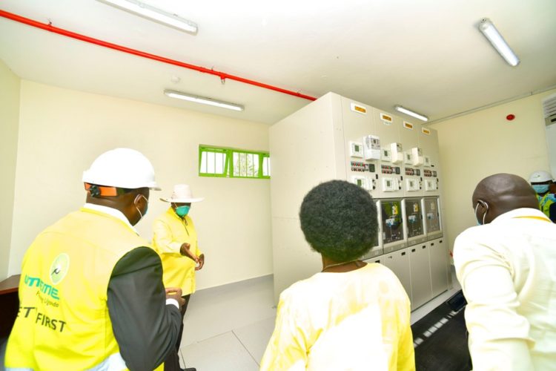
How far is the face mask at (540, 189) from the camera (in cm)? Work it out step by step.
Opposite edges: (532, 187), (548, 187)
Physical size ≈ 21.4 cm
Size in pixels = 548 - 532 = 16 px
Focal length ≈ 220 px
Distance from the camera = focal length * physical size / size in pixels = 220 * 21.4 / 16 = 294.2 cm
